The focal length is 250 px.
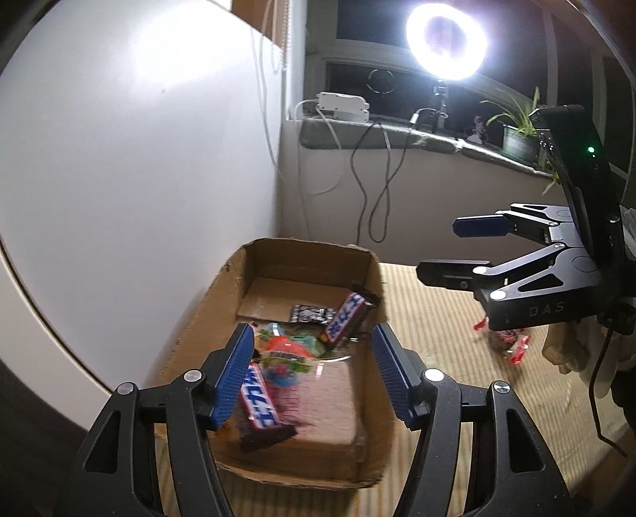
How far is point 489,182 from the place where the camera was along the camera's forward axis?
55.3 cm

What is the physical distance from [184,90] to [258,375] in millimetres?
270

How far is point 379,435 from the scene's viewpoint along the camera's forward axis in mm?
141

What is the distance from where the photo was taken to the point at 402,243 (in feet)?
2.300

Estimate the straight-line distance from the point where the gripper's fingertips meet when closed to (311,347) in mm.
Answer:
128

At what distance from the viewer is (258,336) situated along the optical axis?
9.59 inches

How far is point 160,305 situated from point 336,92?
1.416 meters

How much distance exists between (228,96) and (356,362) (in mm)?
374

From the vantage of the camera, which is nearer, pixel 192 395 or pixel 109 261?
pixel 192 395

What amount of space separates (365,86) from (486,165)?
3.641 feet

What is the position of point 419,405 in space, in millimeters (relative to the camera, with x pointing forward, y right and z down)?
(64, 34, 46)

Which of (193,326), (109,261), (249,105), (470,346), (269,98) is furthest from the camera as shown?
(269,98)

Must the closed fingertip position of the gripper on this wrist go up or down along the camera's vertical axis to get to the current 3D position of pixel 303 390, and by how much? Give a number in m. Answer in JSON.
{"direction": "down", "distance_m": 0.064}

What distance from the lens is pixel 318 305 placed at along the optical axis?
30.3cm

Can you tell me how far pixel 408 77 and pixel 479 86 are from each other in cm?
49.4

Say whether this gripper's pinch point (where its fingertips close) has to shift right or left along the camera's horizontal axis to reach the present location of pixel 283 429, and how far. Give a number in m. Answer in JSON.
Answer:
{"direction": "left", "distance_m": 0.020}

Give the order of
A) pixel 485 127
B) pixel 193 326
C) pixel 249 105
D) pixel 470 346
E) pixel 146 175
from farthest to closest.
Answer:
pixel 485 127, pixel 249 105, pixel 470 346, pixel 193 326, pixel 146 175

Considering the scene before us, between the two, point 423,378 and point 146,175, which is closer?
point 423,378

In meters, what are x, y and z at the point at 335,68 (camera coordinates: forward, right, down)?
(1.023, 0.121, -1.074)

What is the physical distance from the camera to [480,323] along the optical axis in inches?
10.39

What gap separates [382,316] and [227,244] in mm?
251

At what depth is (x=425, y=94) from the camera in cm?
123.9

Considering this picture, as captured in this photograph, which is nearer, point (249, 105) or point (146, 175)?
point (146, 175)

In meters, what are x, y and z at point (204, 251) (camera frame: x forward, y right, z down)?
(0.289, -0.137, -0.015)

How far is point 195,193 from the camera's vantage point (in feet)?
0.814

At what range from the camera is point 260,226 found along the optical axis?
520 mm

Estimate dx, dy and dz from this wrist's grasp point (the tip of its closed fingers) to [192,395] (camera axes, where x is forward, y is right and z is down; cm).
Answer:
(-6.7, -3.8, 0.7)
